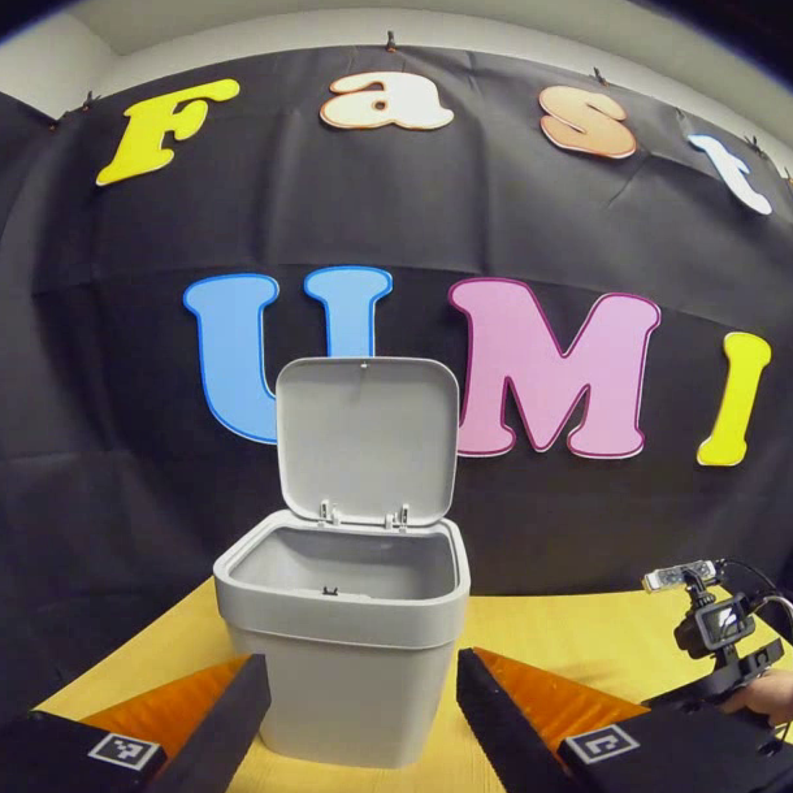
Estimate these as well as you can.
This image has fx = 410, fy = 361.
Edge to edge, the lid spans 20 cm.
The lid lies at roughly 44 cm from the camera.
